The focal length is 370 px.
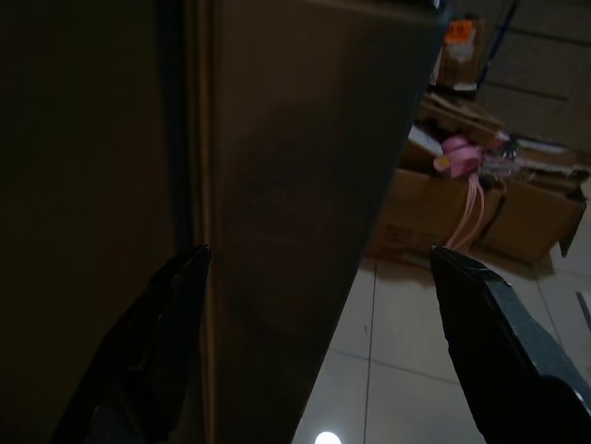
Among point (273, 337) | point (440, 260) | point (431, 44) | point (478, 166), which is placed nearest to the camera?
point (431, 44)

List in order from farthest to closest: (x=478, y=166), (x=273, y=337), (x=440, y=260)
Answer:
1. (x=478, y=166)
2. (x=273, y=337)
3. (x=440, y=260)

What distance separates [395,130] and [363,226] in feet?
0.09

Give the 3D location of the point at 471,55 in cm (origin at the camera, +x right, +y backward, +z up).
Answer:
(51.2, -106.2, 48.6)

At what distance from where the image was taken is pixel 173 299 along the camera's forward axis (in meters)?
0.08

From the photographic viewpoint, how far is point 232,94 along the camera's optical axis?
0.262 ft

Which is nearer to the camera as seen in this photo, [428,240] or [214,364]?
[214,364]

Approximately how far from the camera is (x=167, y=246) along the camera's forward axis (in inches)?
4.53

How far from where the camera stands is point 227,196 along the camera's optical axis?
0.324ft

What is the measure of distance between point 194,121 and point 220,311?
76mm

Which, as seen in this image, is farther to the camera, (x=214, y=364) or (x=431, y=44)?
(x=214, y=364)

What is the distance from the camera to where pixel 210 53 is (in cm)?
7.5

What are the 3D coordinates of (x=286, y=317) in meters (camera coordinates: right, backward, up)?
(-0.003, -0.134, -0.035)

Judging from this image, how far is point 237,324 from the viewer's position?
0.455 ft

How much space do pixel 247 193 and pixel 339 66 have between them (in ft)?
0.13

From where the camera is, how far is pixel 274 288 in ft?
0.40

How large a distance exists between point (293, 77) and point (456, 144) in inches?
42.72

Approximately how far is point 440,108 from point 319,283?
108.8cm

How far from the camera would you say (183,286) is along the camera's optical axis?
0.275 feet

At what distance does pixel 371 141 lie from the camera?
0.277ft

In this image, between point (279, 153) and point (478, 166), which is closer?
point (279, 153)

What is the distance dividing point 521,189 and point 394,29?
1.20 meters

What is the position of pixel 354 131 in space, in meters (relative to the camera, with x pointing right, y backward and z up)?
(0.013, -0.083, 0.020)
